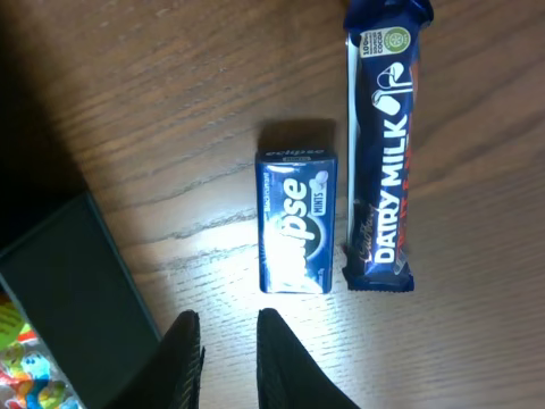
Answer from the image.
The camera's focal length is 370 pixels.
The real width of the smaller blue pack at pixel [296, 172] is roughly 38 millimeters.
